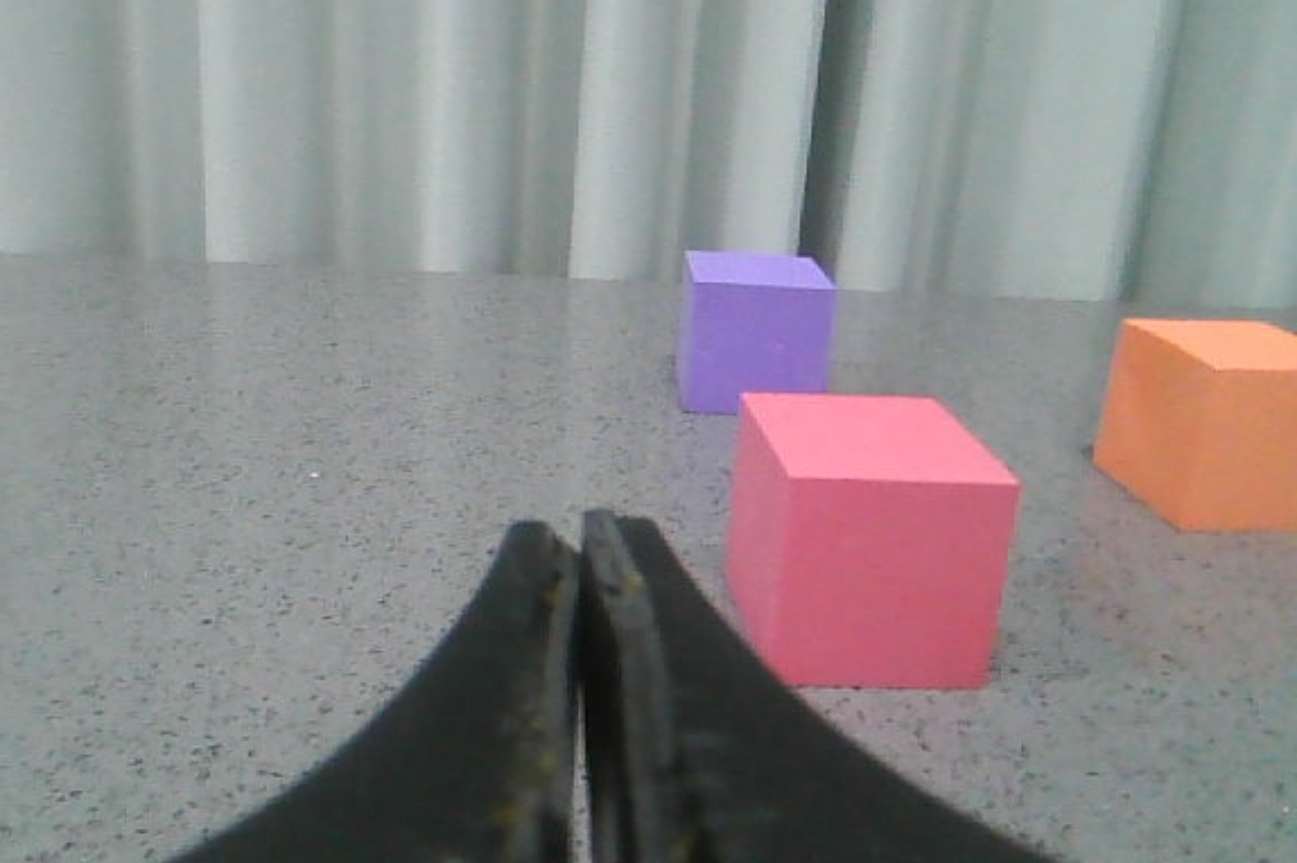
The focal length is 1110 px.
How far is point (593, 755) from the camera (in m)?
0.11
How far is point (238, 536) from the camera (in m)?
0.36
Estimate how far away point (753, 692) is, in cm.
8.3
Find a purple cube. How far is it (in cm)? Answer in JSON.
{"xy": [758, 324], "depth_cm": 47.8}
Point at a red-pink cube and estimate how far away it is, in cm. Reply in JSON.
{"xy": [873, 516], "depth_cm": 28.5}
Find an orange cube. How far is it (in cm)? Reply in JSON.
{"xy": [1198, 419], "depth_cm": 39.5}
